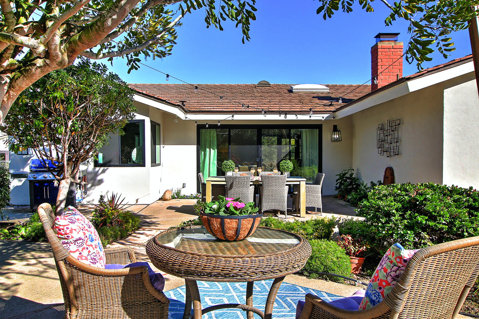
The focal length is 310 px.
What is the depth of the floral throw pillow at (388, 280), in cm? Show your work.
Edges: (401, 245), (358, 309)
Real span ≈ 39.2 cm
Span in pixels = sqrt((401 - 358)^2 + (309 - 245)^2) = 77 px
Distance from the camera = focal length * real span / span in pixels = 310 * 39.2 / 77 = 157.8 cm
